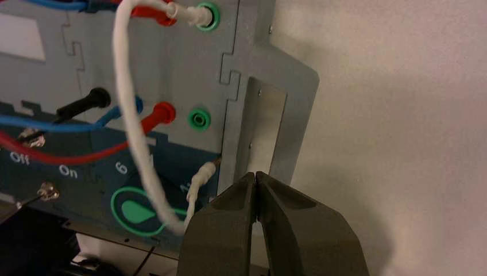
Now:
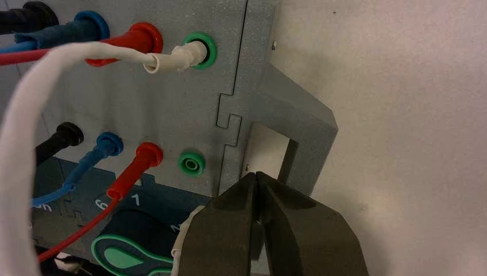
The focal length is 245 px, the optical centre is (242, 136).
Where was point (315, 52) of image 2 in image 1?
[304, 37]
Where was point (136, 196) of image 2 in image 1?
[151, 157]
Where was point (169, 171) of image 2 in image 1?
[180, 129]
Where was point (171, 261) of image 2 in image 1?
[184, 212]
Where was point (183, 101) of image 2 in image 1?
[192, 62]
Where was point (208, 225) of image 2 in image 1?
on the gripper
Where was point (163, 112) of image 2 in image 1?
[176, 74]
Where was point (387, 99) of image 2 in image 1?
[371, 75]
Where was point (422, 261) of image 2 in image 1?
[423, 236]
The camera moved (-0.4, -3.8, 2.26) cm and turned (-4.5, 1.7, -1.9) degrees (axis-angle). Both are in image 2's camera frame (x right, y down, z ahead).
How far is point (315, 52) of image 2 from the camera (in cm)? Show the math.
Same point in image 1: (304, 37)
Lens distortion: small
Without the rotation = (304, 37) rotated by (4.5, -1.7, 1.9) degrees = (302, 17)
Shift in y = 17 − 52 = -35 px
Pixels from centre = 17 − 136 = -119 px
Depth = (focal length × move down − pixels from centre × move ahead) ÷ shift = (245 × (-3.8) − (-119) × 2.26) ÷ (-35) = (-931 − (-268.94)) ÷ (-35) = -662.06 ÷ (-35) = 18.9 cm
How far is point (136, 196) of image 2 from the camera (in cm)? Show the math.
Same point in image 1: (151, 157)
Lens distortion: small
Without the rotation = (151, 157) rotated by (4.5, -1.7, 1.9) degrees = (143, 135)
Shift in y = 135 − 196 = -61 px
Pixels from centre = 135 − 136 = -1 px
Depth = (focal length × move down − pixels from centre × move ahead) ÷ shift = (245 × (-3.8) − (-1) × 2.26) ÷ (-61) = (-931 − (-2.26)) ÷ (-61) = -928.74 ÷ (-61) = 15.2 cm
